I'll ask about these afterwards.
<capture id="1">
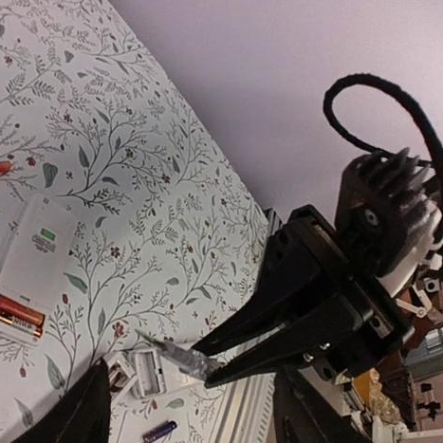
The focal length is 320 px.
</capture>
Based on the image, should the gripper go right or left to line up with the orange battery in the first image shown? Left
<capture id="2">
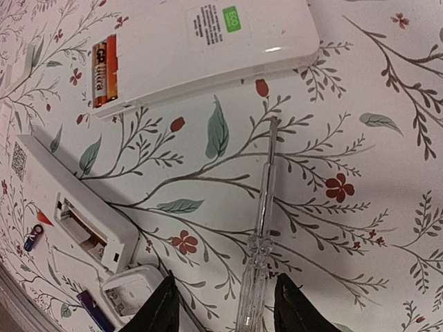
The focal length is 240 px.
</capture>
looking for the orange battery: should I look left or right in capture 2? Left
